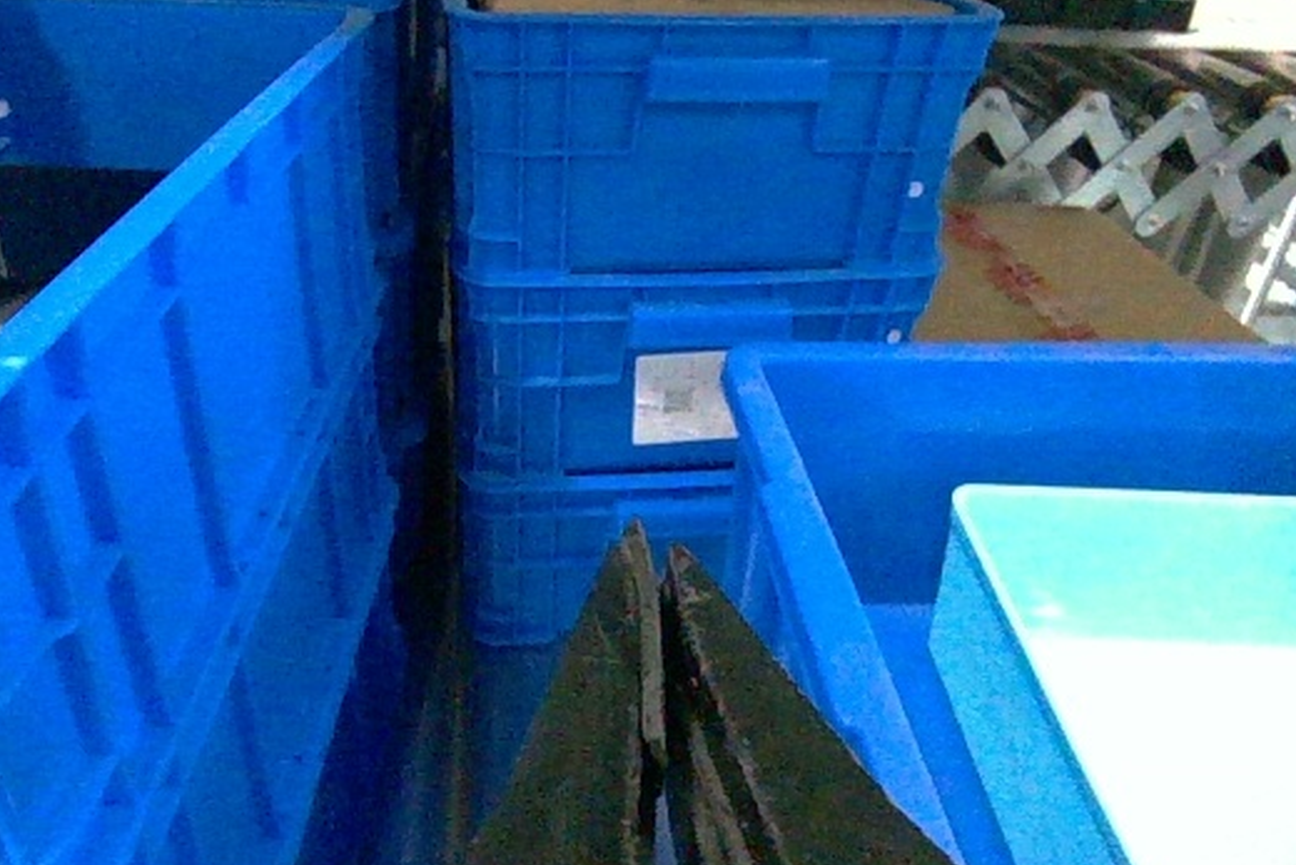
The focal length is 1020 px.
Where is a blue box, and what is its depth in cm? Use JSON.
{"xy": [624, 143], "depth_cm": 58.6}
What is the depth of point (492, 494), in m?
0.69
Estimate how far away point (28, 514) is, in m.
0.24
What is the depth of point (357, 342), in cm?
54.9
